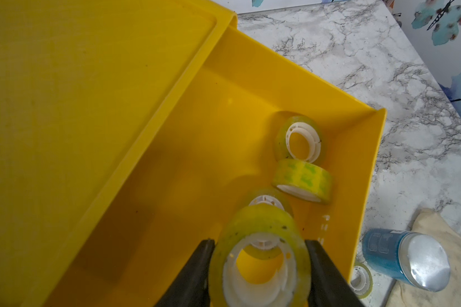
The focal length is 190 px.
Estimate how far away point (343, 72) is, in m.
0.421
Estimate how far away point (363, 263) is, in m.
0.309
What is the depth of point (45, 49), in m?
0.097
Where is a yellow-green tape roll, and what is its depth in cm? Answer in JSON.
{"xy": [301, 179], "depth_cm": 13.6}
